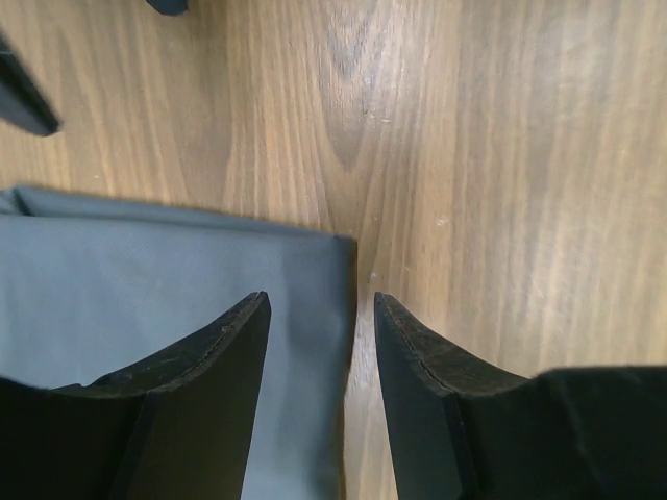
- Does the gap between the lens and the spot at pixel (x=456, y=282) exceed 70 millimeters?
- Yes.
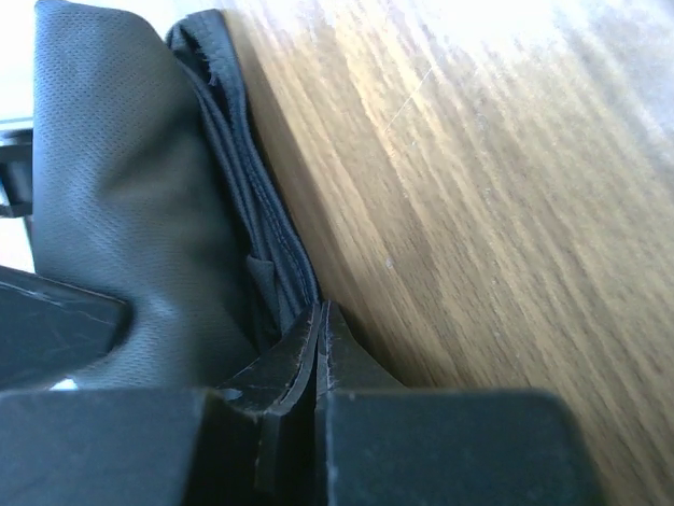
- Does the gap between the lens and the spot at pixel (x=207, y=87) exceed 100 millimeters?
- Yes.
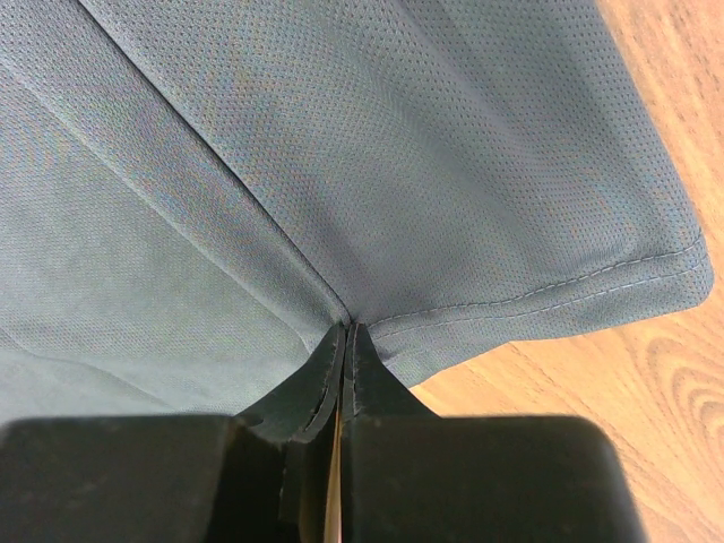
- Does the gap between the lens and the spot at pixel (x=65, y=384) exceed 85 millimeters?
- Yes.
